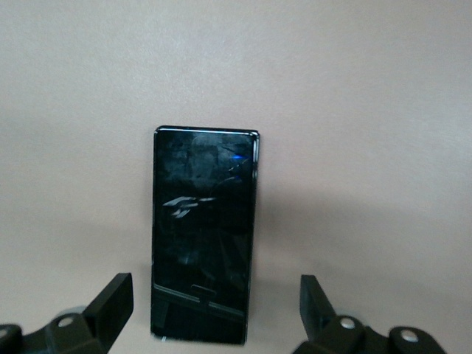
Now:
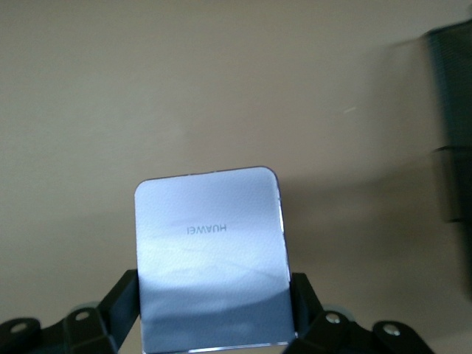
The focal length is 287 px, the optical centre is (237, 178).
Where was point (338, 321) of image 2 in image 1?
on the gripper
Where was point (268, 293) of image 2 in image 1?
moved
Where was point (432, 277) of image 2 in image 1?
out of view
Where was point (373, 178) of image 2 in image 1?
out of view
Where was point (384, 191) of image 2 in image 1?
out of view
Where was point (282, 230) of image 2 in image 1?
moved
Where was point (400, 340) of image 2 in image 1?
on the gripper
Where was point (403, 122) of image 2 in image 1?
out of view
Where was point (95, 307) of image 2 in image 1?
on the gripper
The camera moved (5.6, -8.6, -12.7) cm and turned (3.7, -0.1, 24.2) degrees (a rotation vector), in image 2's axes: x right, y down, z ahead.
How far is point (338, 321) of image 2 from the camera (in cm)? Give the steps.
Same point in image 1: it moves with the camera, so can't triangulate
Depth ≈ 10.5 cm
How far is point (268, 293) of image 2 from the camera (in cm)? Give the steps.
Same point in image 1: it moved, so can't triangulate
Depth ≈ 14.0 cm
